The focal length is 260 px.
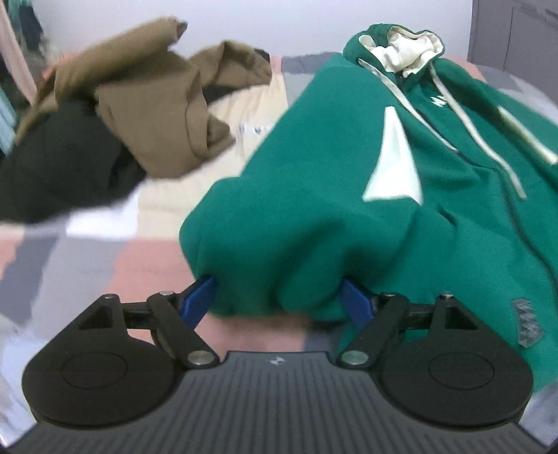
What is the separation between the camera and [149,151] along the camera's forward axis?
1.119 feet

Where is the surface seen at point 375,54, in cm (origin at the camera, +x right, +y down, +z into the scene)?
(22.4, -40.6, 49.0)

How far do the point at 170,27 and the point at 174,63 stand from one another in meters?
0.076

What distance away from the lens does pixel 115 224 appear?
0.344 metres

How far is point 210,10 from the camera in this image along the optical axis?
1.084m

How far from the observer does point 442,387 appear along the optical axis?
4.3cm

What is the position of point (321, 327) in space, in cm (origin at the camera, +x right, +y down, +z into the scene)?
(3.7, 9.6, 22.7)

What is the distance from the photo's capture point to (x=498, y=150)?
0.333 meters

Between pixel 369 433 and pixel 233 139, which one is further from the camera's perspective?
pixel 233 139

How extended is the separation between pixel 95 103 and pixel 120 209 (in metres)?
0.211

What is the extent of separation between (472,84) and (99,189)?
0.719 meters

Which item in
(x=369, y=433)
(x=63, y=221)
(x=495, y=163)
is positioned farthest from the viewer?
(x=63, y=221)

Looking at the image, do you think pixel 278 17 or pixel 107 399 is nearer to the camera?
pixel 107 399

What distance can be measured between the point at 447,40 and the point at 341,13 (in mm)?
759

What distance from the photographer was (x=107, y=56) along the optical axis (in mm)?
300

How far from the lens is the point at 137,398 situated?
1.63 inches

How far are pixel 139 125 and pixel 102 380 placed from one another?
0.399 meters

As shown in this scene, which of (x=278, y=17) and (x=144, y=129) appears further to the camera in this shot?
(x=278, y=17)

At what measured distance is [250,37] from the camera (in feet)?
4.138

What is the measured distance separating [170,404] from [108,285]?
31.9 cm

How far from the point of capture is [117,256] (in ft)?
1.016

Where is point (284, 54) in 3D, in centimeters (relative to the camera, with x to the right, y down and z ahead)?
(1.6, -105.8, 136.4)

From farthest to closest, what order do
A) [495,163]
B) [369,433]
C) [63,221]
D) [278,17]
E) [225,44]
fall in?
[278,17], [225,44], [63,221], [495,163], [369,433]
